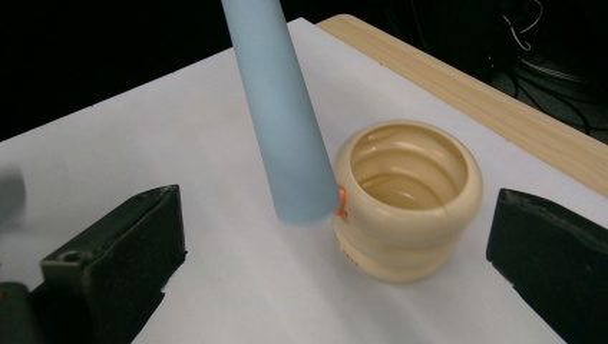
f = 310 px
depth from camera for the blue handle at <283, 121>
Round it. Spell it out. seventeen centimetres
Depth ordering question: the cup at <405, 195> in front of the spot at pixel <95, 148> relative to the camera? yes
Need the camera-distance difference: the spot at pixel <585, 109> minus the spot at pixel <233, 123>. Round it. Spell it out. eighty-nine centimetres
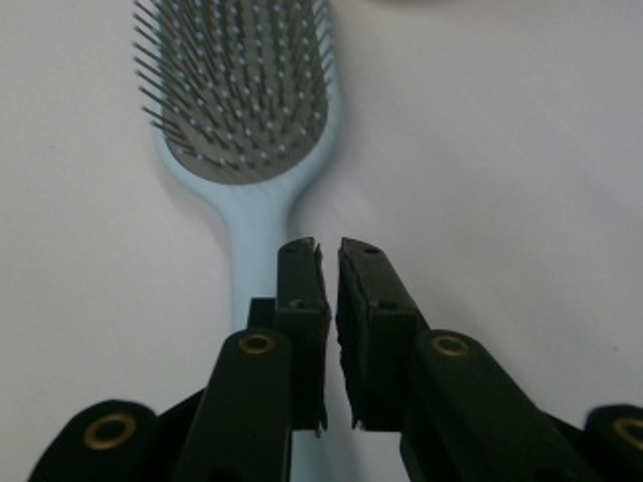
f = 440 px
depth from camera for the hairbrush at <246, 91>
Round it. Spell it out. sixteen centimetres
